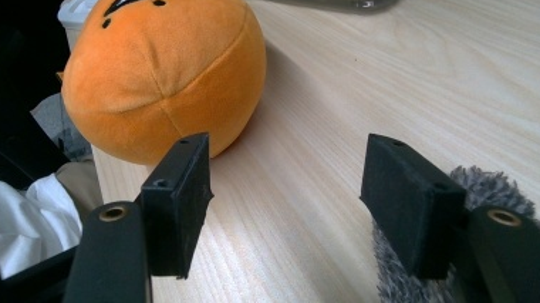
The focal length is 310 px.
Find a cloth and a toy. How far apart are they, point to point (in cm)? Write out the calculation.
Cloth: pixel (481, 192), depth ≈ 8.9 cm
Toy: pixel (165, 61), depth ≈ 14.2 cm
Difference in the image plane ≈ 11.8 cm
Depth difference = 14.2 - 8.9 = 5.3 cm
Total distance = sqrt(difference in the image plane^2 + depth difference^2) = sqrt(11.8^2 + 5.3^2) = 12.9 cm
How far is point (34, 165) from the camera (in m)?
0.489
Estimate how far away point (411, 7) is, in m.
0.233
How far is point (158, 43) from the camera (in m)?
0.142
